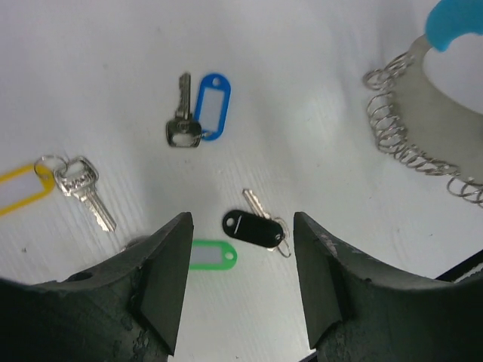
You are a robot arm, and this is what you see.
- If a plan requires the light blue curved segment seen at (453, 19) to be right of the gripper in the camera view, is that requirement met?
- Yes.
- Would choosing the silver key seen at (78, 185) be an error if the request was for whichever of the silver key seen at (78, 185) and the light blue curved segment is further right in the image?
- Yes.
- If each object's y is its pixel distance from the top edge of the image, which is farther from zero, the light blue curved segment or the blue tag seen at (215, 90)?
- The blue tag.
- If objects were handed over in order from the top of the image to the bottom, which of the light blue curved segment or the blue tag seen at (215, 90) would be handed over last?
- The blue tag.
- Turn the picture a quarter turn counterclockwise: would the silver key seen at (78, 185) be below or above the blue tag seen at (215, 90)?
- Below.
